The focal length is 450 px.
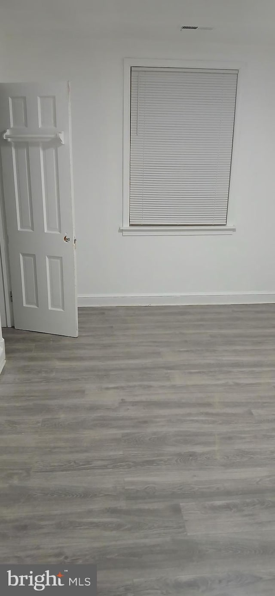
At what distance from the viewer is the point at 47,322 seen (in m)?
4.16

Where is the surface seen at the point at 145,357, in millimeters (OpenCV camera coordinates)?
(62, 492, 3760)

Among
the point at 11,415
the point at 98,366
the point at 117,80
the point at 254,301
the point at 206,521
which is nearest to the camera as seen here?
the point at 206,521

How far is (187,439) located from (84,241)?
2601 millimetres

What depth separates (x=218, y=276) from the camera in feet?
16.3

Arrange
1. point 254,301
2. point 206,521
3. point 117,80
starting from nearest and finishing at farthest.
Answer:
1. point 206,521
2. point 117,80
3. point 254,301

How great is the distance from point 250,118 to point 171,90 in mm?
848

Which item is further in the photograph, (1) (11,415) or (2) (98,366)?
(2) (98,366)

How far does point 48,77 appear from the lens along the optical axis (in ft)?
13.8

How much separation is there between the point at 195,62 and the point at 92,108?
106 centimetres

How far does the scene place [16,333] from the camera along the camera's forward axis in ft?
13.7

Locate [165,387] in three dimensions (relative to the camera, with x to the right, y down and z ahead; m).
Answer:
(0.21, 0.66, 3.31)

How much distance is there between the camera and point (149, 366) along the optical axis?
3.61 m

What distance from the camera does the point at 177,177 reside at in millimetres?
4605

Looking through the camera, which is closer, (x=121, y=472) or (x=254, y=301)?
(x=121, y=472)

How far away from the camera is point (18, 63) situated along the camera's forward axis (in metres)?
4.13

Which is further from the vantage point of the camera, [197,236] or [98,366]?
[197,236]

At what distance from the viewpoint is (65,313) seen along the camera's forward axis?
13.4 ft

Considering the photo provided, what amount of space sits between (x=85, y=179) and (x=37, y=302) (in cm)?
135

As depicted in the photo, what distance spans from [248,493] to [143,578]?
728mm

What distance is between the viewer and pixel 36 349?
3.84m

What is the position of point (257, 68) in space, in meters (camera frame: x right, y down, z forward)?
(1.16, -2.22, 4.38)

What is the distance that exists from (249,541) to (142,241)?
3231 mm
